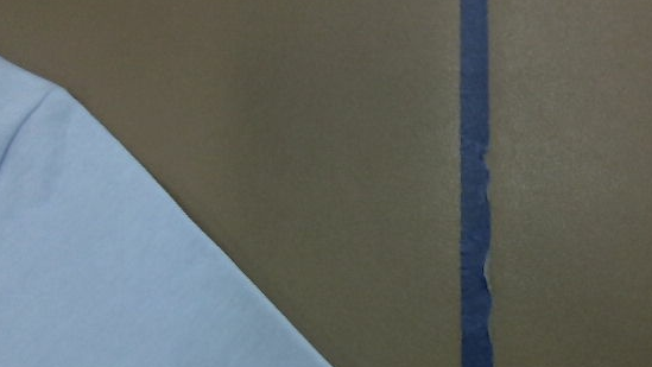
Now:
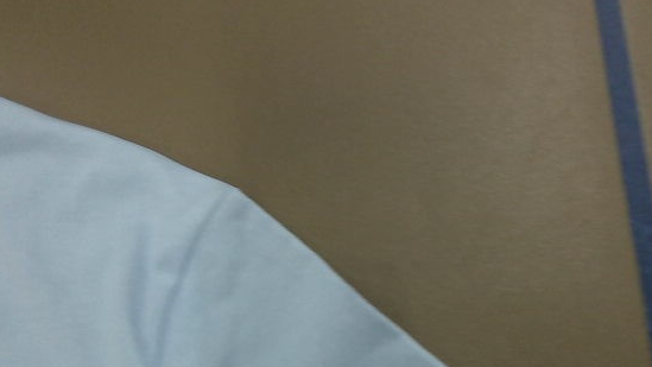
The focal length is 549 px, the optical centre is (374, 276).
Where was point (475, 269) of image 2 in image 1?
[297, 178]
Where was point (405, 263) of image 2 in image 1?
[227, 168]
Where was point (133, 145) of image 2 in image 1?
out of view
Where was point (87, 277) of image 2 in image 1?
out of view
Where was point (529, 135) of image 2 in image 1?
[371, 41]
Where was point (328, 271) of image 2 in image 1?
[147, 173]
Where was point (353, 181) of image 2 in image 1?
[186, 80]
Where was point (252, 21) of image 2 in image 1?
out of view
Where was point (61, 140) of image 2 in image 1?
out of view
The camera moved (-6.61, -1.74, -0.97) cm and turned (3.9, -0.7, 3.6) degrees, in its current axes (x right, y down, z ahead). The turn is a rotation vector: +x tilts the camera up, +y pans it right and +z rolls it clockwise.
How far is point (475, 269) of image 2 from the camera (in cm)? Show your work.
Match in image 1: (297, 178)
Lens distortion: small
With the camera's turn undone = (297, 178) rotated by (-3.9, 0.7, -3.6) degrees = (300, 221)
Disparity in x = 300 − 475 = -175 px
Pixels from centre = 300 − 374 = -74 px
Depth = (focal length × move right − pixels from centre × move ahead) / disparity = (549 × (-6.61) − (-74) × (-0.97)) / (-175) = (-3628.89 − 71.78) / (-175) = -3700.67 / (-175) = 21.1 cm
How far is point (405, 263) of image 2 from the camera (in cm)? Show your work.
Match in image 1: (227, 168)
Lens distortion: small
With the camera's turn undone = (227, 168) rotated by (-3.9, 0.7, -3.6) degrees = (230, 216)
Disparity in x = 230 − 405 = -175 px
Pixels from centre = 230 − 374 = -144 px
Depth = (focal length × move right − pixels from centre × move ahead) / disparity = (549 × (-6.61) − (-144) × (-0.97)) / (-175) = (-3628.89 − 139.68) / (-175) = -3768.57 / (-175) = 21.5 cm
